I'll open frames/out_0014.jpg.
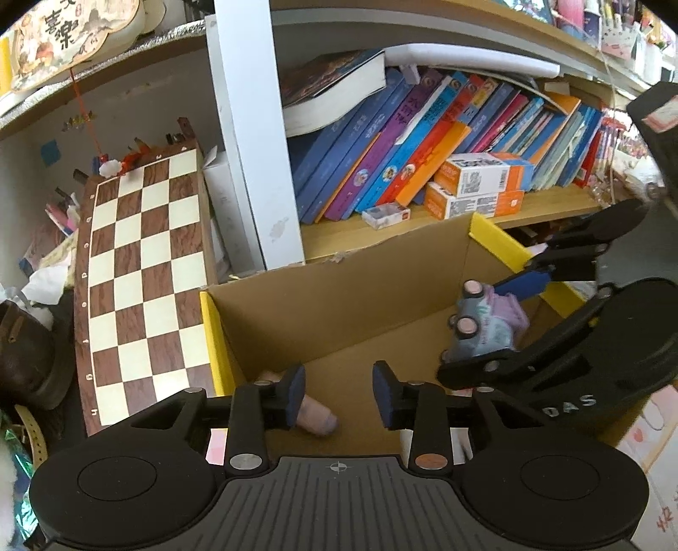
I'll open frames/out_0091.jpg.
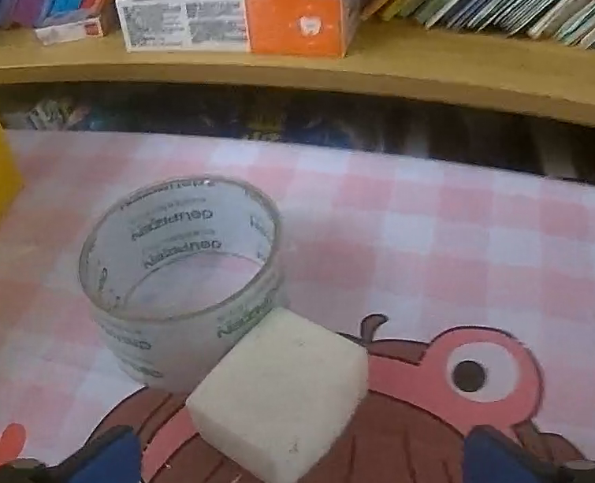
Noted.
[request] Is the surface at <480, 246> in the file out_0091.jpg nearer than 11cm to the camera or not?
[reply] Nope
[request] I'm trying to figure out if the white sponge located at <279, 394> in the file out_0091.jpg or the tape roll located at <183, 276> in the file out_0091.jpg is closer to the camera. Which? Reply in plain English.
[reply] Looks like the white sponge.
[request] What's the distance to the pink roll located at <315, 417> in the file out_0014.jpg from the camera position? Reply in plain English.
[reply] Looks like 23.5cm.
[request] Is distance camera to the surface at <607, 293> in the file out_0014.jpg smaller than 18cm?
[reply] Yep
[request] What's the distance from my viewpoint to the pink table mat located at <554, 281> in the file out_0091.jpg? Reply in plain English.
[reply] Around 25.1cm.
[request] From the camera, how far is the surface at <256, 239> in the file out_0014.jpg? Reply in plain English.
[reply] Depth: 30.0cm.
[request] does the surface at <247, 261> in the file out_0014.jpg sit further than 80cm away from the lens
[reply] Nope
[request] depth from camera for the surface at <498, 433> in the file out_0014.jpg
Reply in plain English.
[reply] Depth: 6.5cm.
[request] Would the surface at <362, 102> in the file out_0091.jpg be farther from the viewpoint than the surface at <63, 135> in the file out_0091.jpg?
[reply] Yep
